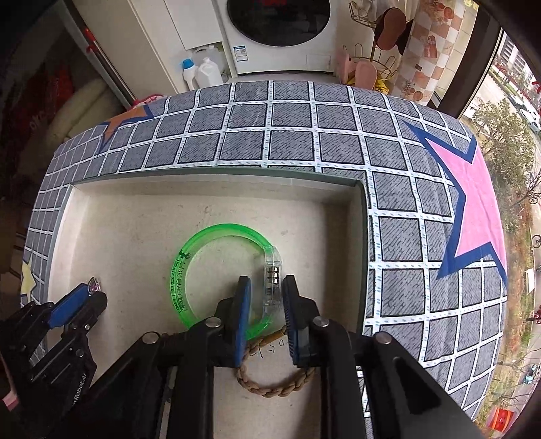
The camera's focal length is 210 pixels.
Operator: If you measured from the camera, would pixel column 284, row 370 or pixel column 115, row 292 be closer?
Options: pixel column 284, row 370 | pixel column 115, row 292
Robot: pixel column 284, row 370
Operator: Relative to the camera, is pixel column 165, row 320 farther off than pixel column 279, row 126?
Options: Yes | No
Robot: No
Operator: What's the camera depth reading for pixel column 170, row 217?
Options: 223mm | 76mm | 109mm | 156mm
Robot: 156mm
